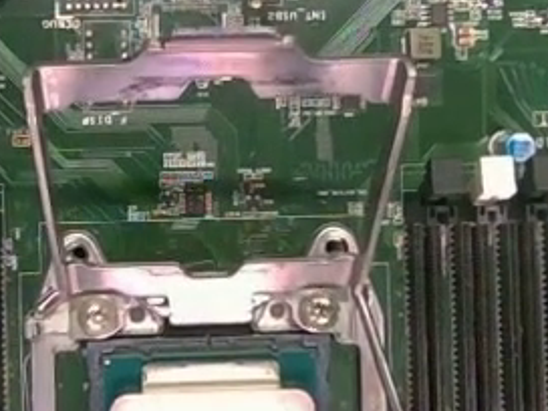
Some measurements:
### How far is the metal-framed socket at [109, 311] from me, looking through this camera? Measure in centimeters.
The metal-framed socket at [109, 311] lies at roughly 16.8 cm from the camera.

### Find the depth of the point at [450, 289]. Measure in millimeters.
The point at [450, 289] lies at roughly 181 mm from the camera.

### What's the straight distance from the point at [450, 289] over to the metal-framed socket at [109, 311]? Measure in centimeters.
The point at [450, 289] and the metal-framed socket at [109, 311] sit about 7.4 cm from each other.

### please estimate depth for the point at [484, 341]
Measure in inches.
In camera coordinates, the point at [484, 341] has a depth of 7.1 in.

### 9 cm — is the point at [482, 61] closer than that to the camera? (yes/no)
no

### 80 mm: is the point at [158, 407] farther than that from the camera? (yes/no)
yes

